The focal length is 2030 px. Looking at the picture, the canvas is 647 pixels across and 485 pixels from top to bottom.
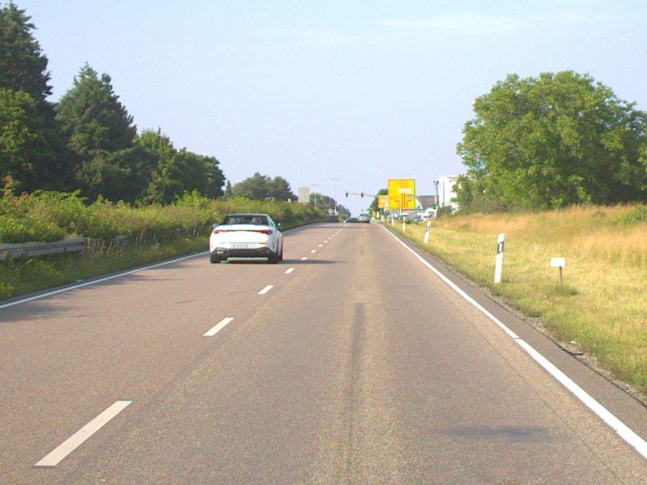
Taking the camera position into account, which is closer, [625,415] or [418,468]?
[418,468]

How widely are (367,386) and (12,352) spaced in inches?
202

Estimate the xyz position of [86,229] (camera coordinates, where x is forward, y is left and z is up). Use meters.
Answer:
(48.74, 5.65, 0.30)

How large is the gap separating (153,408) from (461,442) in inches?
117

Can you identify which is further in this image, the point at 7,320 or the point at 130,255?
the point at 130,255

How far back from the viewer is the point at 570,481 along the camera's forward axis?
1148 cm

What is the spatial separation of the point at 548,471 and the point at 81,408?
15.4 feet

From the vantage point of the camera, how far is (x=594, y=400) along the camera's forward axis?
16374mm

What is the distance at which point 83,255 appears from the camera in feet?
147

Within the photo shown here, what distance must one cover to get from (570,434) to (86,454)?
3500mm

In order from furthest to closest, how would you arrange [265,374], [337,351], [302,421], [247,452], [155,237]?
[155,237] > [337,351] > [265,374] > [302,421] > [247,452]

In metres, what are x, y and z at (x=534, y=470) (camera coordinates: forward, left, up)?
(11.84, -1.23, -1.32)

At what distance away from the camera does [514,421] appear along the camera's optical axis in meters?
14.8

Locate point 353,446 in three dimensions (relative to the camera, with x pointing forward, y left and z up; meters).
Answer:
(13.16, -0.20, -1.31)

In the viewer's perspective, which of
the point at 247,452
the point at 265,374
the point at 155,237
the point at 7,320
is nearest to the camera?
the point at 247,452

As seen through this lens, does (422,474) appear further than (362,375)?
No

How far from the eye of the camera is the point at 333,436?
13.7 metres

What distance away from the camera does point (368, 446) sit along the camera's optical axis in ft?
43.2

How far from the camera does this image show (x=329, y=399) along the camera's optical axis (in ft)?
53.4

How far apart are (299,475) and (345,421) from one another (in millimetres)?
3103

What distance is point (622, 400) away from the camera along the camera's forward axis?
16.4 m

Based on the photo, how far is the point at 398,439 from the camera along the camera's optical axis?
532 inches

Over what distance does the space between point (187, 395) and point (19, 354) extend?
4820mm
